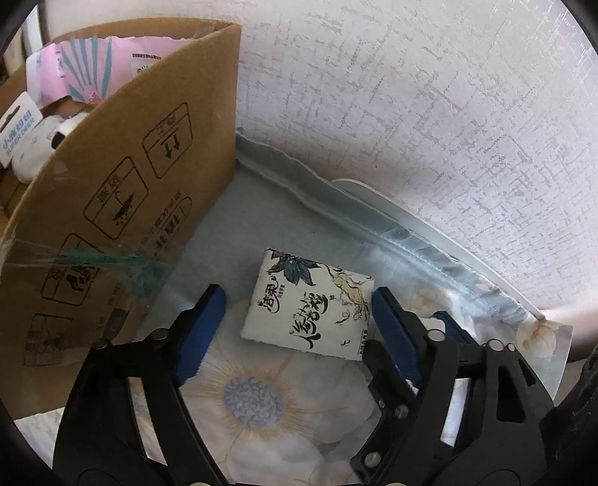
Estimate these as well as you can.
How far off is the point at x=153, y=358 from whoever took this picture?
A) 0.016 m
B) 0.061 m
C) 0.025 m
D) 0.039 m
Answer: B
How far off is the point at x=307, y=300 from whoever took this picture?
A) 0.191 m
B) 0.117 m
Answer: B
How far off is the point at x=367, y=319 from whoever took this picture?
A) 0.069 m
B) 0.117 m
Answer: B
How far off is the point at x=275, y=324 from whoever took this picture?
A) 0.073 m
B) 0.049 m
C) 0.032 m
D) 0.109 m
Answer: D
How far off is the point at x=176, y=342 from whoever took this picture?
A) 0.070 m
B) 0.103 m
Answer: A
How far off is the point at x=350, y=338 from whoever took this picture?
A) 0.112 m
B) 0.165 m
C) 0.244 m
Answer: A
